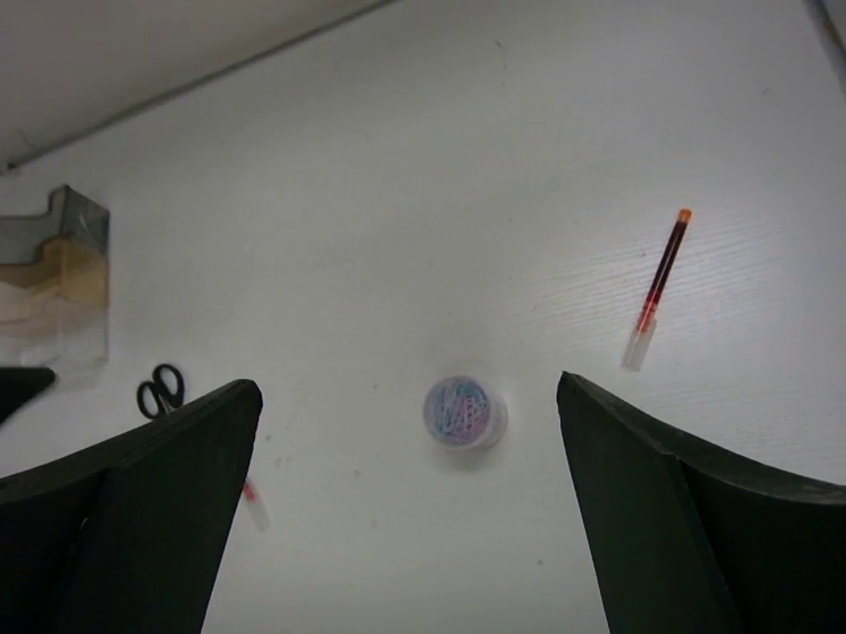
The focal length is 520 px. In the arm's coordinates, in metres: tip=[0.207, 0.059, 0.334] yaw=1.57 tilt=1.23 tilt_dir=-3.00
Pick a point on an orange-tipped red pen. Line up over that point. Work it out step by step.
Orange-tipped red pen: pixel (636, 350)
Spot straight below the gripper: (562, 457)
Offset right in the picture ≈ 0.068 m
Offset up in the picture ≈ 0.083 m
Picture right, in the arm's axes = (cos(yaw), sin(yaw)) = (cos(1.57), sin(1.57)) = (0.001, 1.000)
Picture up, in the arm's axes = (-sin(yaw), cos(yaw)) = (-1.000, 0.001)
Move = offset right · picture right + offset up · picture up = 0.068 · (0.001, 1.000) + 0.083 · (-1.000, 0.001) = (-0.083, 0.068) m
New position = tip + move = (0.207, 0.059) + (-0.083, 0.068) = (0.124, 0.127) m
Length of the move = √((-0.083)² + 0.068²) = 0.107 m
Lined up before moving (within 0.02 m)? 0.107 ≥ 0.02, so no
